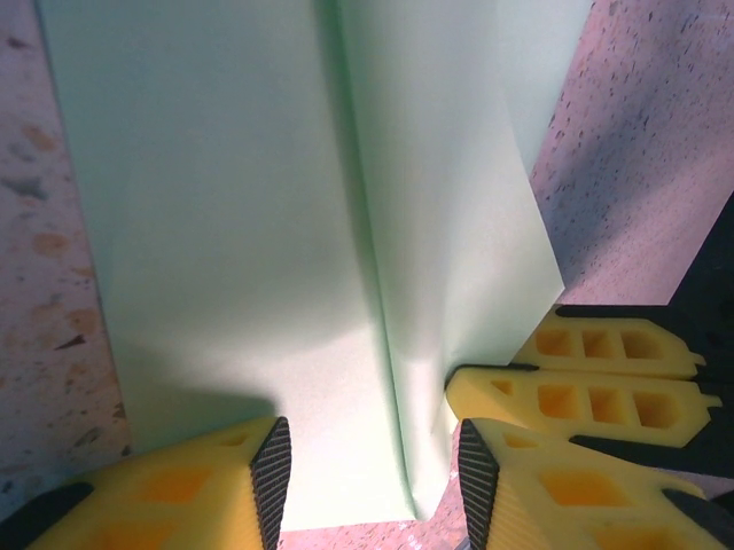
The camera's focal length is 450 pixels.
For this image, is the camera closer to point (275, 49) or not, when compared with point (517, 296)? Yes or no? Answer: yes
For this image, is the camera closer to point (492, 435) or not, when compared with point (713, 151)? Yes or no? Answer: yes
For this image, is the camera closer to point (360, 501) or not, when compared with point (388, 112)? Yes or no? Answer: no
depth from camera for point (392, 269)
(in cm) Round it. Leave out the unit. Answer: 9
